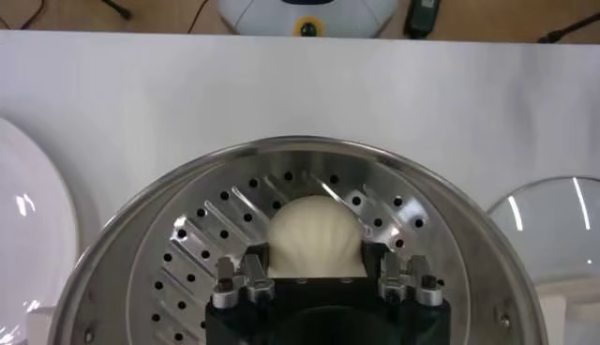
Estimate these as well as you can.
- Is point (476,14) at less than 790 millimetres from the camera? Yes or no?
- No
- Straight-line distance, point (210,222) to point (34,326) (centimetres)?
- 12.8 centimetres
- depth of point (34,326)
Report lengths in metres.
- 0.202 metres
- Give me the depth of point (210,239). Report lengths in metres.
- 0.245 metres
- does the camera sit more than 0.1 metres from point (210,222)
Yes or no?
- Yes
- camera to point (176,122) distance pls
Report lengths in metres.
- 0.378 metres
